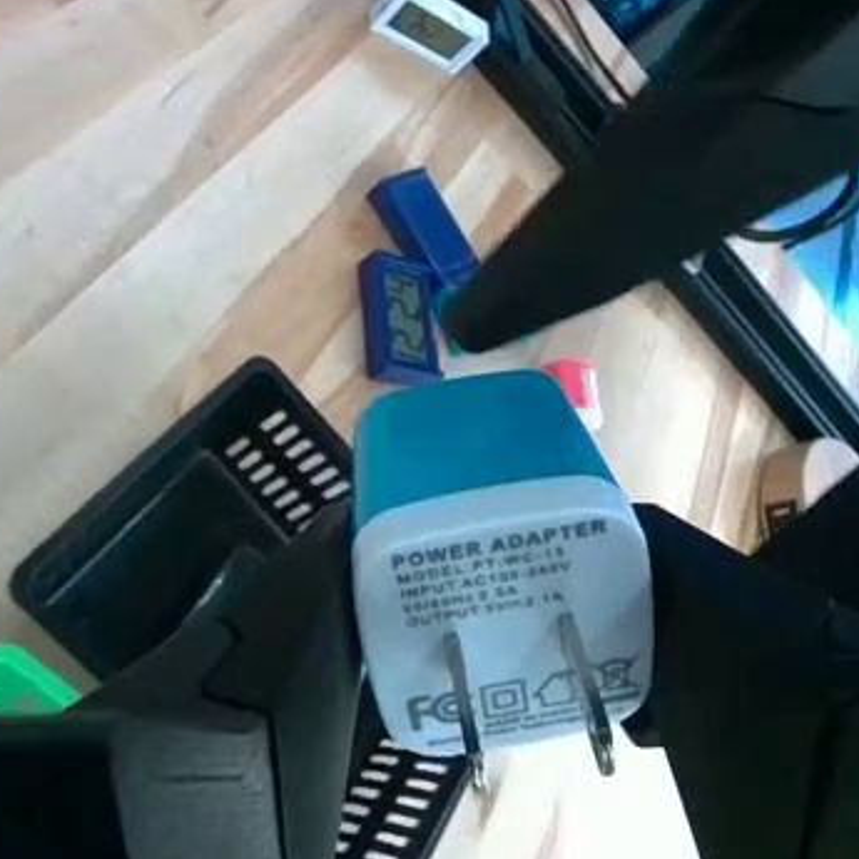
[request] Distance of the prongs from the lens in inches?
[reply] 3.4
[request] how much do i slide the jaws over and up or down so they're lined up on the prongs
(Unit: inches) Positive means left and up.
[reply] [-0.2, -0.1]
